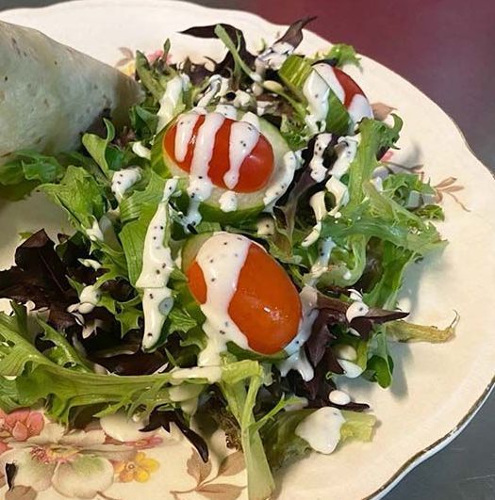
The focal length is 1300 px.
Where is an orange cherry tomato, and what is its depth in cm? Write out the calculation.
Location: (258, 301)
Opposite edges: (194, 260), (294, 335)
Apparent span = sqrt((294 - 194)**2 + (335 - 260)**2) = 125 px
True span ~ 3.3 cm
Depth = focal length * true span / apparent span = 1300 * 3.3 / 125 = 34.3 cm
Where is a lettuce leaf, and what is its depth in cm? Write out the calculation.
Location: (297, 445)
Opposite edges: (263, 443), (375, 421)
Apparent span = sqrt((375 - 263)**2 + (443 - 421)**2) = 114 px
True span ~ 3.1 cm
Depth = focal length * true span / apparent span = 1300 * 3.1 / 114 = 35.4 cm
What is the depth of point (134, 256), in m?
0.36
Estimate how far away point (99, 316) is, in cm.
37.0
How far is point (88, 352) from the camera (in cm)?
37.3
